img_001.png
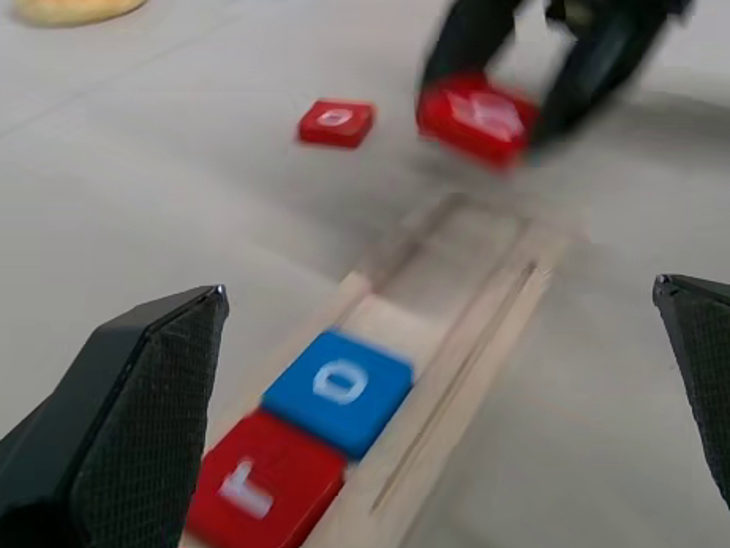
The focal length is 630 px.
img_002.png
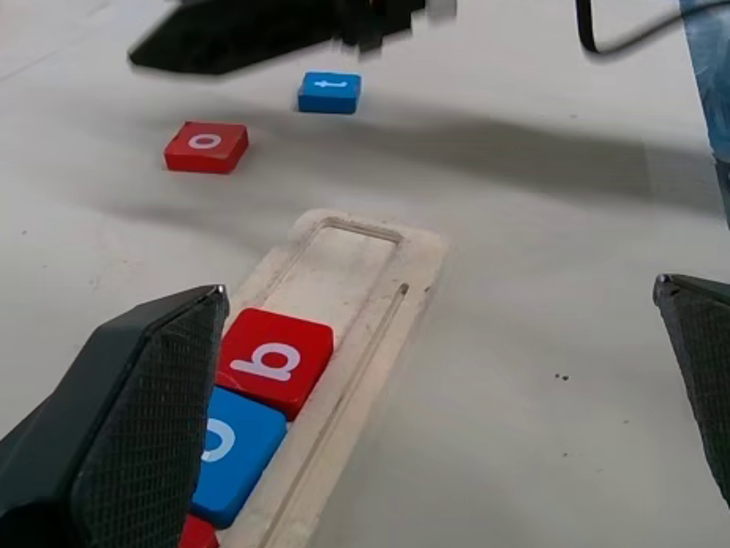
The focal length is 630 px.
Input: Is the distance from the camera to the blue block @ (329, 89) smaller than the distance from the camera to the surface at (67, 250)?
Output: No.
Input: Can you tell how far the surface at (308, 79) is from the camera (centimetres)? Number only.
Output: 33.7
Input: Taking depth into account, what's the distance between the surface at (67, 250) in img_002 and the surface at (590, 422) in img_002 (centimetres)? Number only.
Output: 19.5
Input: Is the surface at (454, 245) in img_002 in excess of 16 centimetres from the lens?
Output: Yes.
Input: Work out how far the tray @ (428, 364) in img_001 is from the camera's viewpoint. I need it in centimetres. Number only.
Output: 18.4
